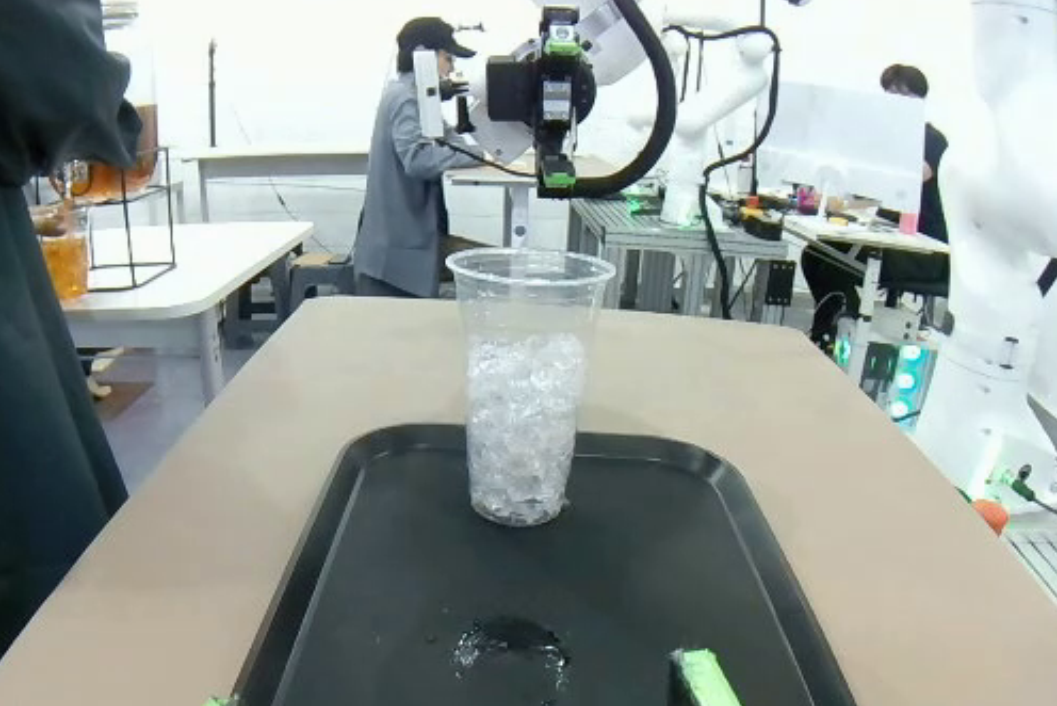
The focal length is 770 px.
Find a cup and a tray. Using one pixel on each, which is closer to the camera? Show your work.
Cup: at (527, 303), depth ~ 37.5 cm
Tray: at (454, 672), depth ~ 33.7 cm
Depths: 33.7 < 37.5
Closer to the camera: tray
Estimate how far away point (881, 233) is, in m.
2.206
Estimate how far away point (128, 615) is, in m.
0.366
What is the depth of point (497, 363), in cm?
39.8
